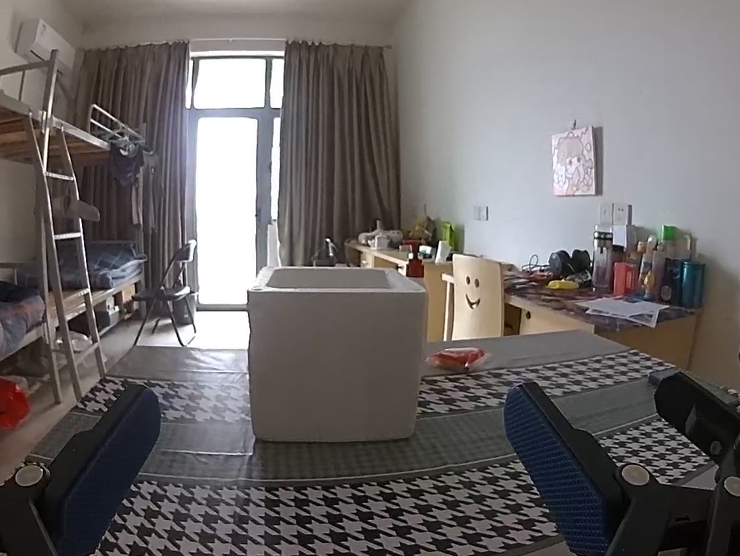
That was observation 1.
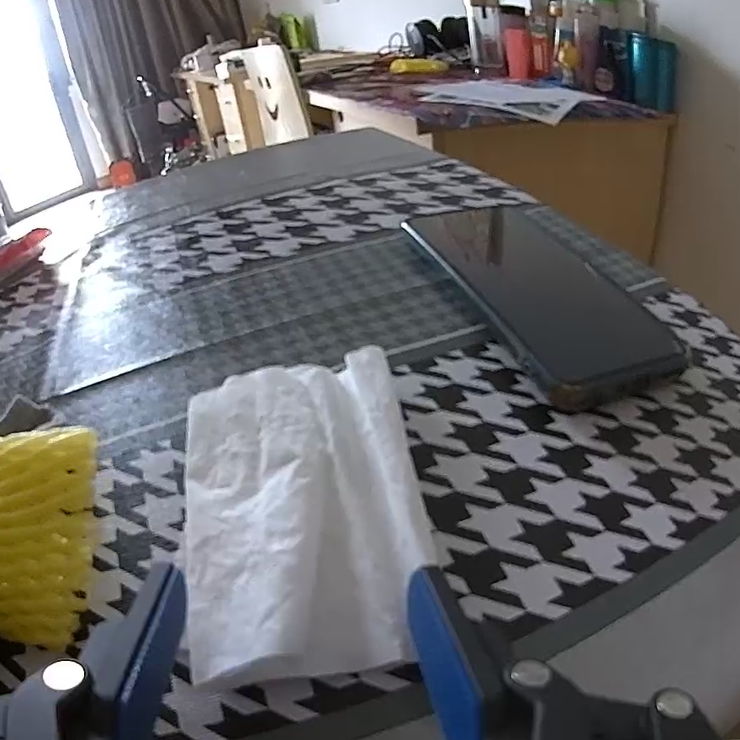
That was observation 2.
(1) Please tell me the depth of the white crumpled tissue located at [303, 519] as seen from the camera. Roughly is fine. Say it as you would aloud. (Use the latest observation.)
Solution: fifteen centimetres
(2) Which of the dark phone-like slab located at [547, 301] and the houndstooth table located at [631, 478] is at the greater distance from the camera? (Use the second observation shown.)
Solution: the dark phone-like slab
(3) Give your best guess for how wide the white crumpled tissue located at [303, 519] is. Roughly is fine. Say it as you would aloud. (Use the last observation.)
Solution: seven centimetres
